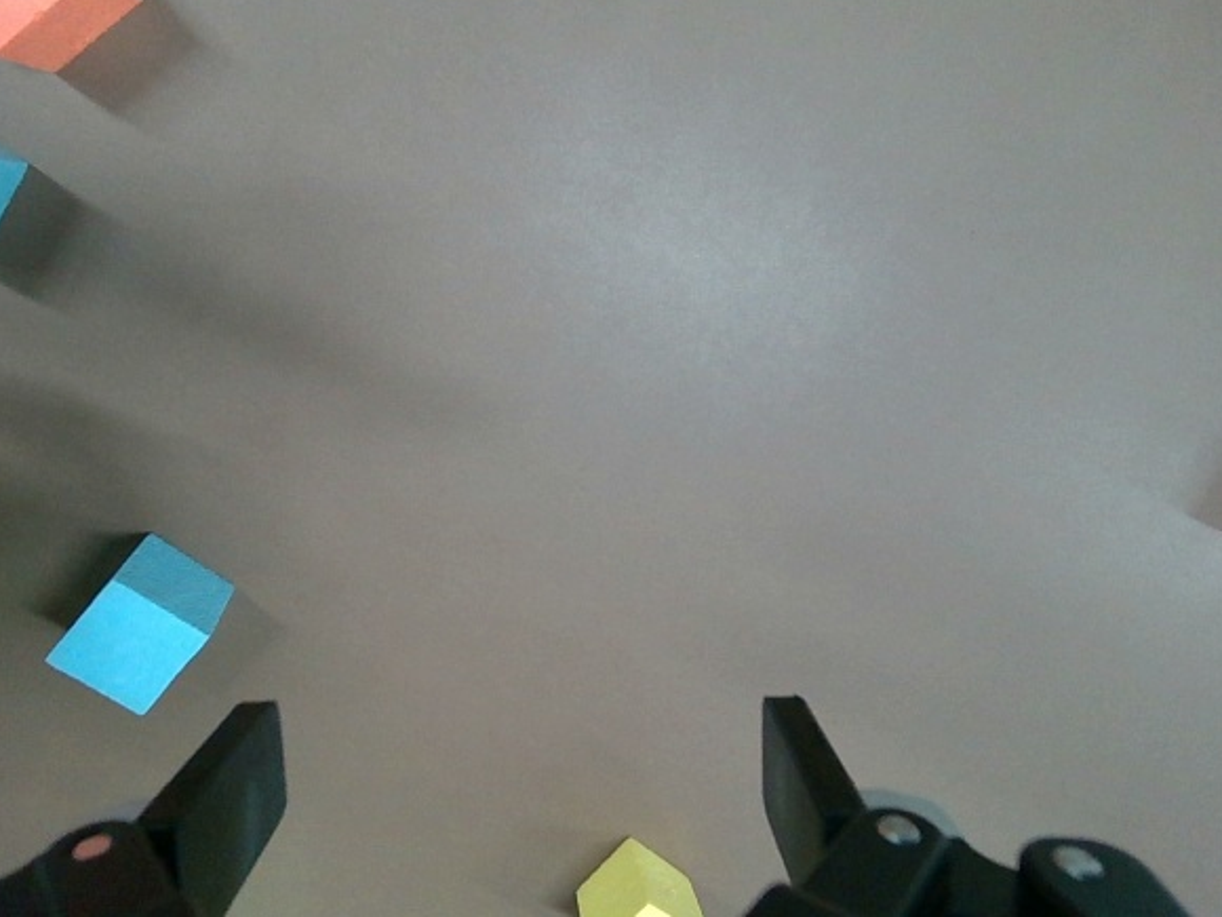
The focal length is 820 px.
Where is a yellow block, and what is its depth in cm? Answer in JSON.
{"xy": [637, 884], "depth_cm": 55.1}
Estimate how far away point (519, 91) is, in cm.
44.5
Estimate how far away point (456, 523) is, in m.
0.502
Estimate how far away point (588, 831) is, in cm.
57.6
